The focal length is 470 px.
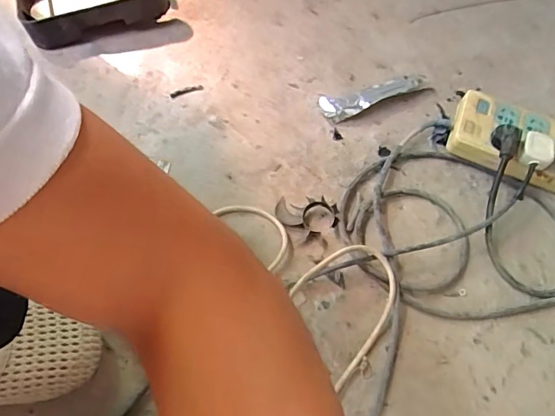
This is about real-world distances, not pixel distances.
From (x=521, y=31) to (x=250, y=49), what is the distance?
1.464ft

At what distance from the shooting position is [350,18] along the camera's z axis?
0.776 m

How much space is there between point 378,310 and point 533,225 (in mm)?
245

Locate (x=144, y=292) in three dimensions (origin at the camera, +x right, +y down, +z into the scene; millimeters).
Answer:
(-47, 30, 164)

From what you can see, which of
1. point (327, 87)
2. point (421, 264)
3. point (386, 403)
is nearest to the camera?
point (386, 403)

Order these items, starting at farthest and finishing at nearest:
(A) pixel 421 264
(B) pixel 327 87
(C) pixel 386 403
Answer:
(B) pixel 327 87 > (A) pixel 421 264 > (C) pixel 386 403

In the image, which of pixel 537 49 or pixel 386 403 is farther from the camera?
pixel 537 49

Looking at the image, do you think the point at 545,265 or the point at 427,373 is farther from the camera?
the point at 545,265

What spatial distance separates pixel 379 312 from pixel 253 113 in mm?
322

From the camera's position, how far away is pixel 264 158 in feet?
2.113

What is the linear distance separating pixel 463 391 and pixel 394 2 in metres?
0.615

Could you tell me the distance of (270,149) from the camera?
64.9cm

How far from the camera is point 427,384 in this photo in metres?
0.502

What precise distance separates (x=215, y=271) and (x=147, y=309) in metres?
0.032

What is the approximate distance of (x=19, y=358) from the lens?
45.0 centimetres

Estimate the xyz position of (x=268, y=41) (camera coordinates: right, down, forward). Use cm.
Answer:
(-1.4, -26.0, 73.7)

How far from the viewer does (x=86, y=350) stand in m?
0.467

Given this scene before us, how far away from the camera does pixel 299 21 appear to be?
2.549 feet

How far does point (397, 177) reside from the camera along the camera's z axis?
2.054 ft

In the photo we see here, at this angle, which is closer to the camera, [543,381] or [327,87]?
[543,381]

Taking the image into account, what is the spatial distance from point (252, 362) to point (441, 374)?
39.2cm

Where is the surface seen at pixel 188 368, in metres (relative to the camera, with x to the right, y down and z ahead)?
(-0.033, 0.059, 0.174)

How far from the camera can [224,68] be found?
713 millimetres
